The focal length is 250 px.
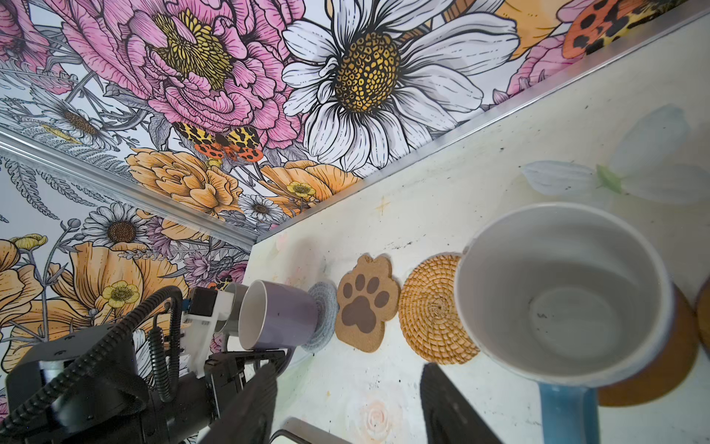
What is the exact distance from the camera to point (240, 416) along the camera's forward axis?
6.8 centimetres

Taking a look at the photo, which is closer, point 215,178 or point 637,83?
point 637,83

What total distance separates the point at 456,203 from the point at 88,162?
0.79m

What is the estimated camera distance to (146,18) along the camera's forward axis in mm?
299

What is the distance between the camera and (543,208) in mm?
130

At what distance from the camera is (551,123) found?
0.26 metres

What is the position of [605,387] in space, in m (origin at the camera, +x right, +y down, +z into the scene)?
(0.170, 0.093, 0.163)

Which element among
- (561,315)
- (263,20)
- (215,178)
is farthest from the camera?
(215,178)

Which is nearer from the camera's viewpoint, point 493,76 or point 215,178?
point 493,76

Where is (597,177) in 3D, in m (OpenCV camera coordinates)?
(0.215, -0.047, 0.213)

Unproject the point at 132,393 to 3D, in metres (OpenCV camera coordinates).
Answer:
(-0.184, 0.126, 0.212)

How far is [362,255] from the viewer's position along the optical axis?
0.39 metres

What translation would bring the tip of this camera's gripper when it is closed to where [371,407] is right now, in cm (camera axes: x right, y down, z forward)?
(2.9, 13.7, 19.4)

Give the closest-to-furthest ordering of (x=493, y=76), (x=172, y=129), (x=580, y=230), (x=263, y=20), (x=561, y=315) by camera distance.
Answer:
(x=580, y=230)
(x=561, y=315)
(x=263, y=20)
(x=493, y=76)
(x=172, y=129)

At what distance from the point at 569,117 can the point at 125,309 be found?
0.88m

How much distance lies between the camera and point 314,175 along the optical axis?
51.4cm

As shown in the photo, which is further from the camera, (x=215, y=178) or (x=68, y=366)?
(x=215, y=178)

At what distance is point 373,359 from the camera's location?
31.0cm

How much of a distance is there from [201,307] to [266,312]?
0.241 feet

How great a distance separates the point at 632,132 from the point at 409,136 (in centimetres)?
24.4

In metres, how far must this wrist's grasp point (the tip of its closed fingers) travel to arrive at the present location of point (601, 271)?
0.17

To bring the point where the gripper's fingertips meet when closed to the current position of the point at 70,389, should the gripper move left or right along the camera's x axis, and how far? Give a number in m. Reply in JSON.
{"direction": "left", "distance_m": 0.206}

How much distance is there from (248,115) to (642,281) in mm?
459

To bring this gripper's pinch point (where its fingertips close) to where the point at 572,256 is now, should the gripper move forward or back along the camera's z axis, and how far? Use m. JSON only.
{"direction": "forward", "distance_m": 0.059}

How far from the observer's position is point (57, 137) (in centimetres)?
51.5

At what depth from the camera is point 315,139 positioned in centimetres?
42.7

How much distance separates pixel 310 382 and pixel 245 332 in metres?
0.12
